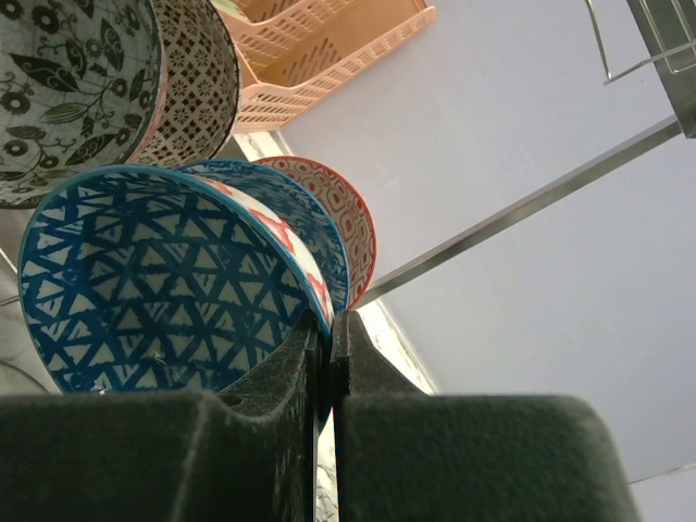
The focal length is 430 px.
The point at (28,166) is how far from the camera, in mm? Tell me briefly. The point at (28,166) has a depth from the camera of 193 mm.
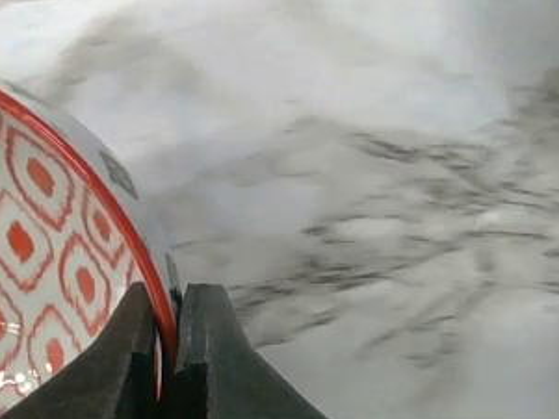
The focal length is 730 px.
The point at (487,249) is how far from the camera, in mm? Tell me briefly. The point at (487,249) has a depth from the camera of 207 mm.
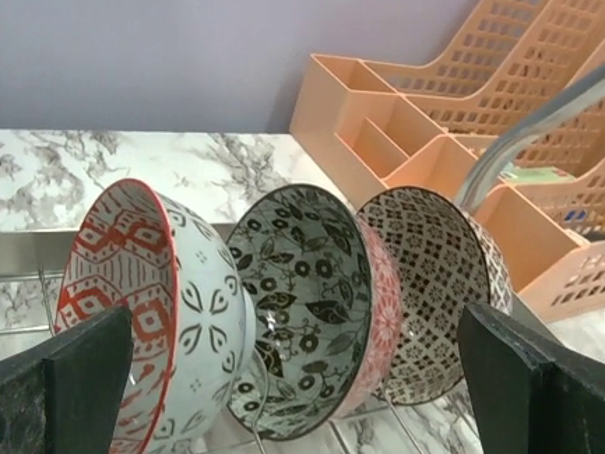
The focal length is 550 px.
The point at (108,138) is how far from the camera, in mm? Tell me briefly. The point at (108,138) has a depth from the camera of 501 mm.
